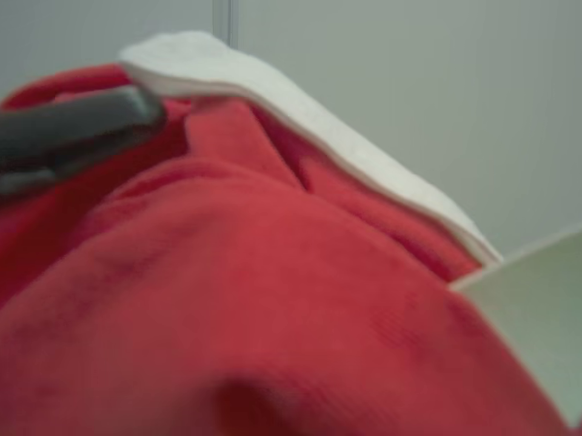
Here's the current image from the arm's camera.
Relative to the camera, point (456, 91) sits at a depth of 622 millimetres.
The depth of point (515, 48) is 548 millimetres.
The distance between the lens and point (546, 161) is 559 millimetres.
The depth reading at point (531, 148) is 569 millimetres.
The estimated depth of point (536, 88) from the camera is 544 millimetres.
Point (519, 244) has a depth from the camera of 610 millimetres.
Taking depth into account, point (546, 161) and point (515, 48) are 245 millimetres apart.
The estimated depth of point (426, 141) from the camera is 676 millimetres.
